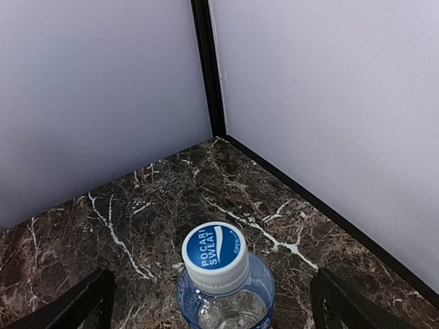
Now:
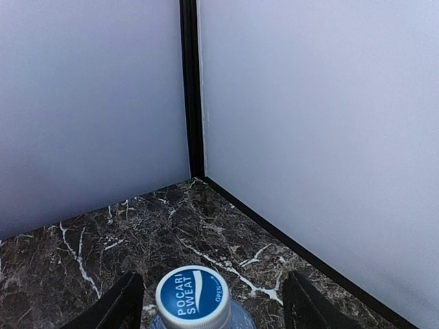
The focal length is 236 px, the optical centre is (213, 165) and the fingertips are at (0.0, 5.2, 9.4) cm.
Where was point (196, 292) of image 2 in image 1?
[217, 245]
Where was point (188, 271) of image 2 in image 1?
[210, 226]
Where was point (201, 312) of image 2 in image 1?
[221, 262]
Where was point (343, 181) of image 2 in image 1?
[362, 137]
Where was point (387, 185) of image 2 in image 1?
[404, 143]
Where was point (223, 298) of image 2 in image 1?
[240, 250]
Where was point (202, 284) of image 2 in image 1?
[222, 238]
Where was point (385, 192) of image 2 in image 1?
[402, 150]
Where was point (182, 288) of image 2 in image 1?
[205, 242]
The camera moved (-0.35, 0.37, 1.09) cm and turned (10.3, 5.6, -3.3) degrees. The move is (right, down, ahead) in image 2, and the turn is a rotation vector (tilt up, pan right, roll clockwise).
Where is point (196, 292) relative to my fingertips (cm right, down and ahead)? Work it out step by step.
In image 1: (217, 245)
Lens distortion: too large to triangulate
Depth by eye ≈ 8.2 cm
Right of the camera ≈ -0.6 cm
Down from the camera ≈ 5.0 cm
From the fingertips = (right, down, depth) - fingertips = (-0.6, 5.0, 8.2) - (0.0, 5.2, 9.4) = (-0.6, -0.2, -1.2) cm
Between the fingers? yes
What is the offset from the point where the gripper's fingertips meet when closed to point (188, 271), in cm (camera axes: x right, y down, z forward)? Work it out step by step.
In image 1: (210, 226)
Lens distortion: small
Without the rotation = (210, 226) rotated by (-10.3, -5.6, 3.3) degrees = (181, 274)
Shift in x = 181 - 188 = -7 px, too small to triangulate
Depth by eye ≈ 9.2 cm
Right of the camera ≈ -1.0 cm
Down from the camera ≈ 4.5 cm
From the fingertips = (right, down, depth) - fingertips = (-1.0, 4.5, 9.2) - (0.0, 5.2, 9.4) = (-1.0, -0.7, -0.2) cm
Between the fingers? yes
